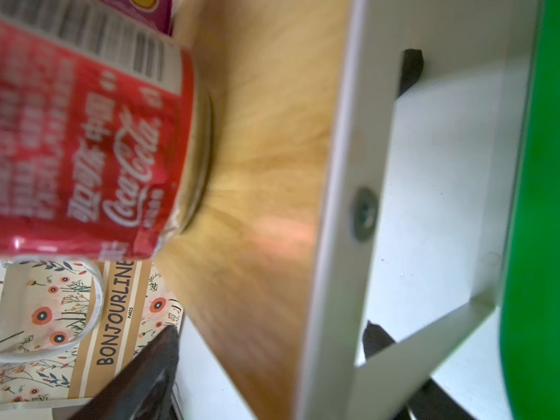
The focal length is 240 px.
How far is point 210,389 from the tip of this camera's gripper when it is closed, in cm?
38.3

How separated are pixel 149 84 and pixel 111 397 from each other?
0.078 metres

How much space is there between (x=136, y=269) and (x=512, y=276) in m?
0.526

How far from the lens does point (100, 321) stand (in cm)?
42.8

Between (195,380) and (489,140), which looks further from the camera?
(195,380)

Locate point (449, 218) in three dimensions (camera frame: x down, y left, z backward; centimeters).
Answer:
(0.5, -11.2, -15.9)

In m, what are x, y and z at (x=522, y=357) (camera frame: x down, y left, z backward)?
(0.036, -0.062, -0.063)

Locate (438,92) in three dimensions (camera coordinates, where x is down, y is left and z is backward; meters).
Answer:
(-0.079, -0.114, -0.171)

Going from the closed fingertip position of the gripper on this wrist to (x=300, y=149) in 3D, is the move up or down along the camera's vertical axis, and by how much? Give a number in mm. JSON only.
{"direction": "up", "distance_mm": 58}

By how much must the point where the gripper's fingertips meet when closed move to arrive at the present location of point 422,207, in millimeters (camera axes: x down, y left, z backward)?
(-50, -106, -77)

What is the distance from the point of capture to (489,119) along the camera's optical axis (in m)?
0.148

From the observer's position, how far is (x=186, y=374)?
0.469 meters

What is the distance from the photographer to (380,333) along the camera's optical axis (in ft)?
0.279

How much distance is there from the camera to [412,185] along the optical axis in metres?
0.179

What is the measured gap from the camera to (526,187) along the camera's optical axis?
0.214 feet

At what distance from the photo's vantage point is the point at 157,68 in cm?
6.4

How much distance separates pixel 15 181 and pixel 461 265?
0.204m

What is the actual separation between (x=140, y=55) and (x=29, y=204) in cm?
4.4

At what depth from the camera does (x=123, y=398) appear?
0.063m

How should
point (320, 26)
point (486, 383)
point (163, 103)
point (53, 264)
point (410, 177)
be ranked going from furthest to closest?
1. point (53, 264)
2. point (410, 177)
3. point (486, 383)
4. point (163, 103)
5. point (320, 26)

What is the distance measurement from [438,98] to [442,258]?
0.106 m

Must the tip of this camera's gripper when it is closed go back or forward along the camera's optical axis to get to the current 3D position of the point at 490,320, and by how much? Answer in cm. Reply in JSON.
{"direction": "forward", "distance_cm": 4.5}

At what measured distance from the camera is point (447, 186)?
0.162 m

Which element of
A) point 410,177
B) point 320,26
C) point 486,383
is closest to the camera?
point 320,26

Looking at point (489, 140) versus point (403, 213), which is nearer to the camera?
point (489, 140)

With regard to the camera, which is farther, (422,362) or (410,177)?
(410,177)

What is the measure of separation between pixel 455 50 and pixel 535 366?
18.5 cm
